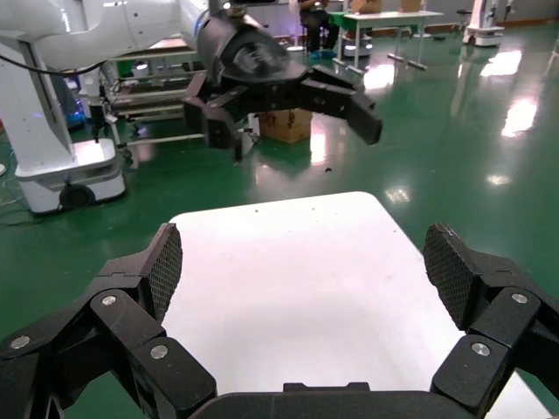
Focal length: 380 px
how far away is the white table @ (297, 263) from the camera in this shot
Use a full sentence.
In this image, the depth of the white table @ (297, 263) is roughly 33.9 in.
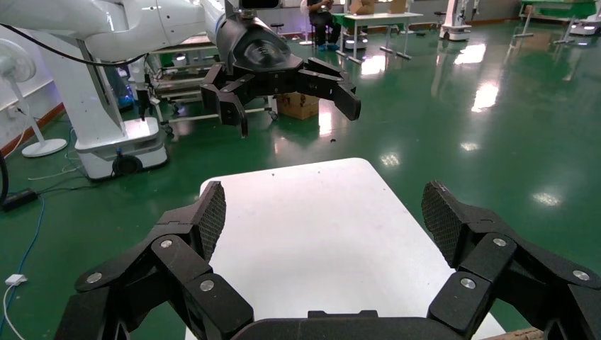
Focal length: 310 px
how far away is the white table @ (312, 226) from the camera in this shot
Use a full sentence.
In this image, the depth of the white table @ (312, 226) is roughly 32.6 in.
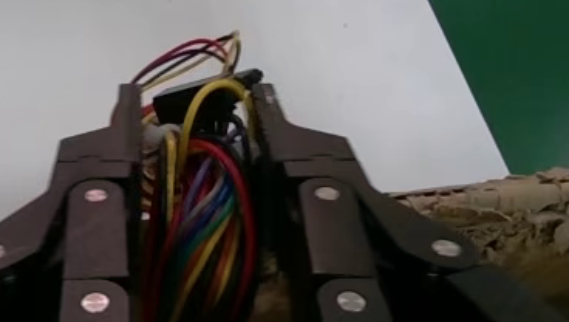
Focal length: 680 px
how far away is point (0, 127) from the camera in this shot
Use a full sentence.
In this image, the depth of point (0, 127) is roughly 17.4 in.
